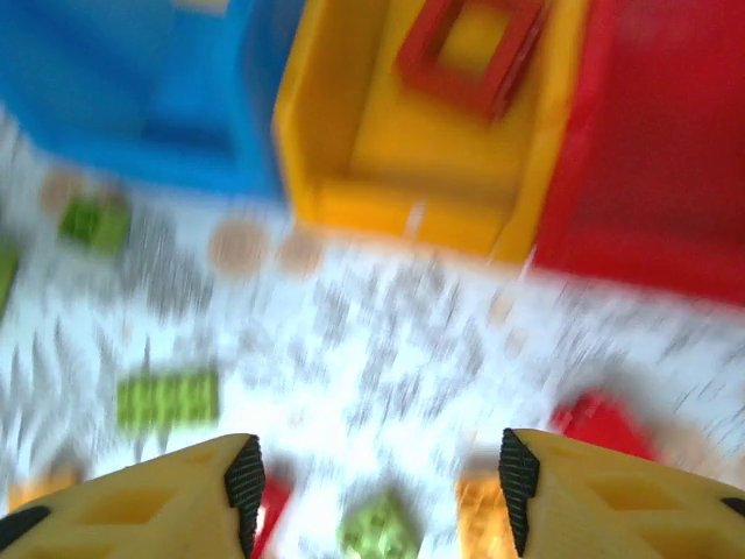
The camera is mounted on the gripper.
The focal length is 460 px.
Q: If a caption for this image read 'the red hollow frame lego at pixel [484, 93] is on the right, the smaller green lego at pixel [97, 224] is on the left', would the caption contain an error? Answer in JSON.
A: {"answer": "no"}
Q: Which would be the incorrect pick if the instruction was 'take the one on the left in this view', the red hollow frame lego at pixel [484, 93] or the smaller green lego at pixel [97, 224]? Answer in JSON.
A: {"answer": "the red hollow frame lego"}
